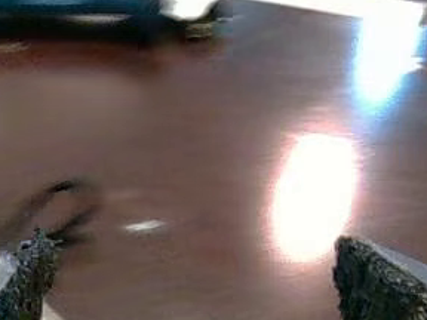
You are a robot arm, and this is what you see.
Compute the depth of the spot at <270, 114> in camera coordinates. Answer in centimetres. Somewhere near 42.8 cm.
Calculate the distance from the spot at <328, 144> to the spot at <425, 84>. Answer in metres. About 0.160 m apart.
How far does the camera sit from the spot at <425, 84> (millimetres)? Roughly 514 mm from the viewpoint.
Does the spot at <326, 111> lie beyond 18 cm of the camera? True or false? true
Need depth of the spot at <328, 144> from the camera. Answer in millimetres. 399 mm from the camera.
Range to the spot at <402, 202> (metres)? That's 0.348 m.
